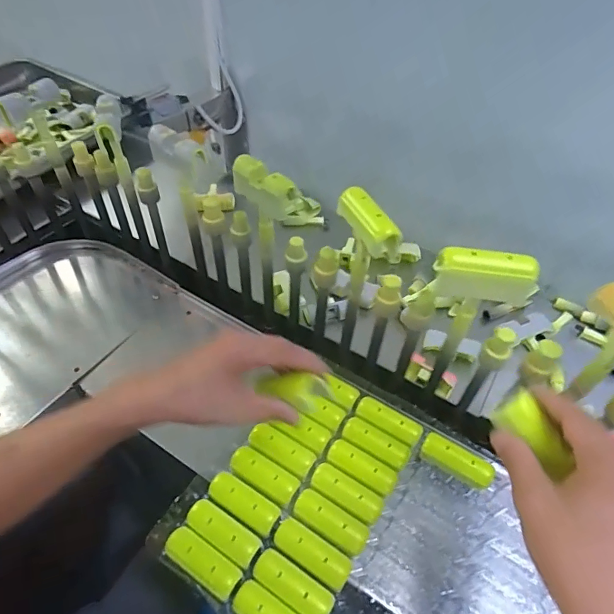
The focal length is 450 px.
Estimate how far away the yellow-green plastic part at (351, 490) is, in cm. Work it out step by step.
Edges: (314, 472), (380, 514)
True size: about 8.2 cm
Apparent size = sqrt((380 - 314)^2 + (514 - 472)^2) = 78 px
Distance from the camera = focal length * true size / apparent size = 450 * 8.2 / 78 = 47.3 cm
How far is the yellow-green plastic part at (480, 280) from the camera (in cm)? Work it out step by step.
Edges: (433, 267), (538, 278)
True size: about 8.8 cm
Apparent size = sqrt((538 - 433)^2 + (278 - 267)^2) = 106 px
Distance from the camera = focal length * true size / apparent size = 450 * 8.8 / 106 = 37.4 cm
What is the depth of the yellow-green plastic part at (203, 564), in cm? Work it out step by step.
Edges: (168, 537), (234, 588)
True size: about 7.8 cm
Apparent size = sqrt((234 - 168)^2 + (588 - 537)^2) = 83 px
Distance from the camera = focal length * true size / apparent size = 450 * 7.8 / 83 = 42.3 cm
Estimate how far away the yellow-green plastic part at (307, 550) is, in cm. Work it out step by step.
Edges: (277, 528), (347, 581)
True size: about 8.2 cm
Apparent size = sqrt((347 - 277)^2 + (581 - 528)^2) = 88 px
Distance from the camera = focal length * true size / apparent size = 450 * 8.2 / 88 = 41.9 cm
